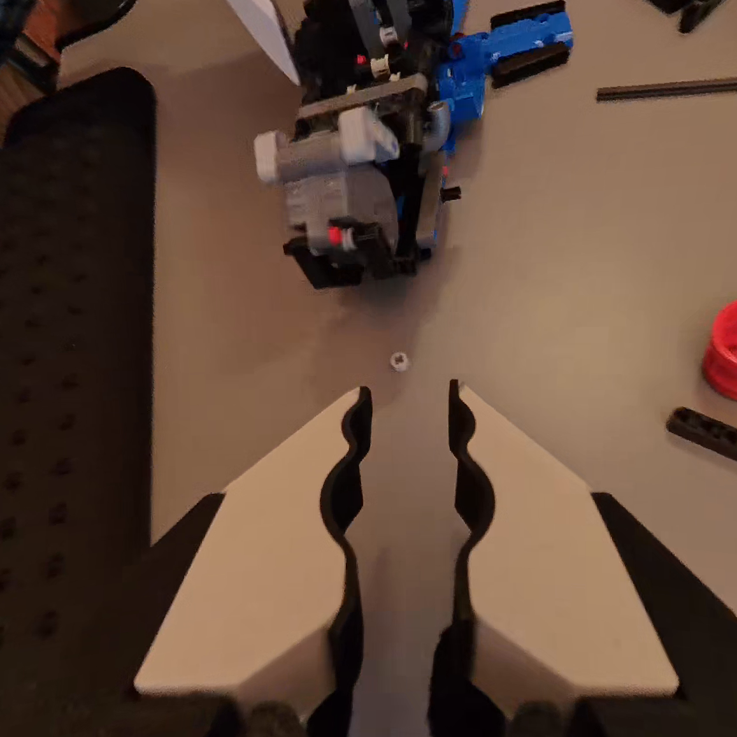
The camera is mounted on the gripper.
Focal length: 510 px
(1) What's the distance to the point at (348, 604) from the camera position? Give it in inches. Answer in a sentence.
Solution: In this image, the depth of the point at (348, 604) is roughly 2.7 inches.
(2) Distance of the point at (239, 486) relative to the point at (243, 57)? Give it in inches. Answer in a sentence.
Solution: The straight-line distance between the point at (243, 57) and the point at (239, 486) is 14.3 inches.
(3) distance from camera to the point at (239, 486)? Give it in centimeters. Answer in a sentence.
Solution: From the viewpoint of this photo, the point at (239, 486) is 9.5 centimeters away.
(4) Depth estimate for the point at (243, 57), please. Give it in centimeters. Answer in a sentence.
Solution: The z-distance from the camera to the point at (243, 57) is 37.9 centimeters.
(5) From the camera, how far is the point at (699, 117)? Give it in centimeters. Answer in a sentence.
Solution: In camera coordinates, the point at (699, 117) has a depth of 24.0 centimeters.
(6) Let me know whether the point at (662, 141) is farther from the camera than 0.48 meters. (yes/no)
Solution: no
